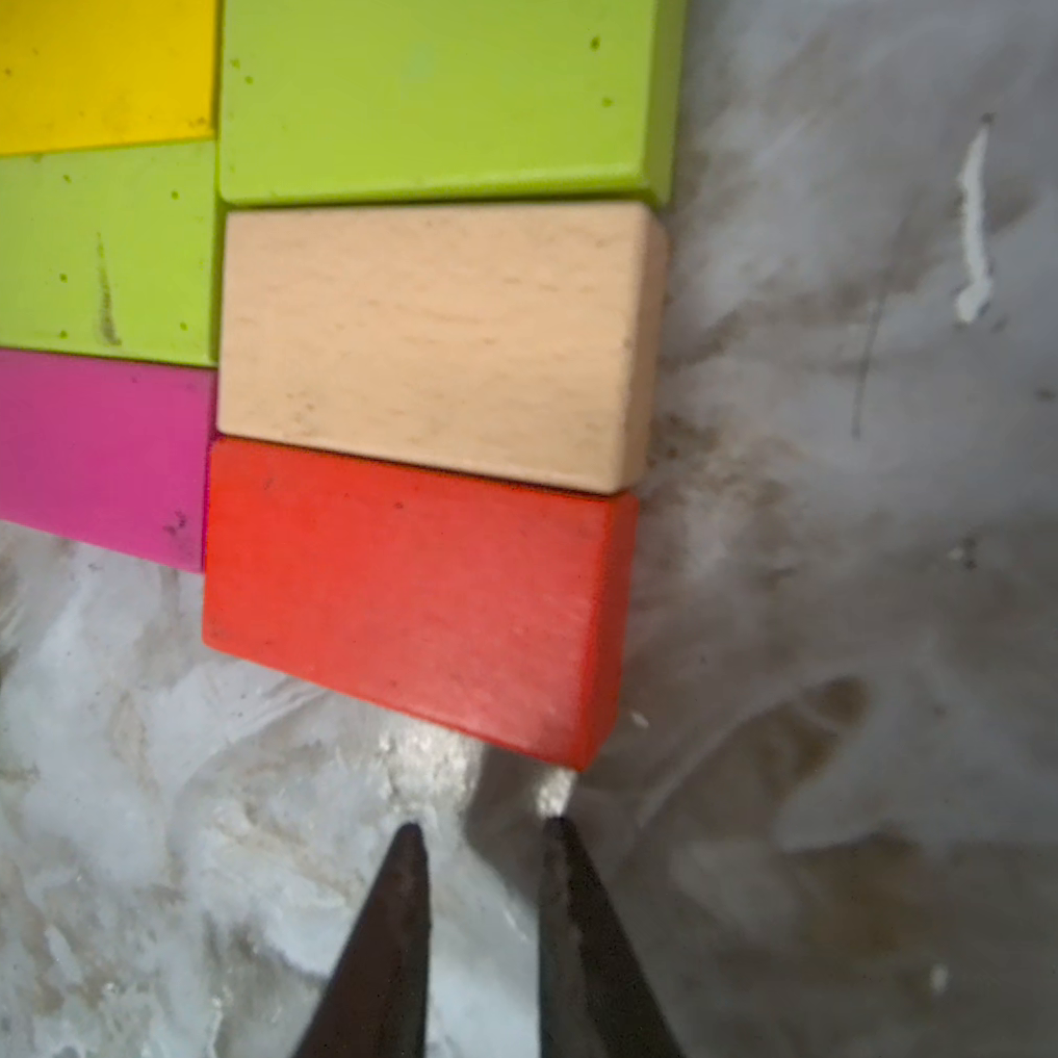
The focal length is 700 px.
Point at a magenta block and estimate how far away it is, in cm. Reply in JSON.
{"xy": [87, 433], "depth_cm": 11.2}
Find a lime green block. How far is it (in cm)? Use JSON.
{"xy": [455, 52], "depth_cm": 8.1}
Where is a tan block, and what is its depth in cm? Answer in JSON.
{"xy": [448, 338], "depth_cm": 8.4}
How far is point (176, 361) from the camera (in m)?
0.10
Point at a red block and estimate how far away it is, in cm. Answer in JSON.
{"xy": [434, 593], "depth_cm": 8.5}
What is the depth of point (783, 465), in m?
0.08
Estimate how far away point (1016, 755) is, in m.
0.07
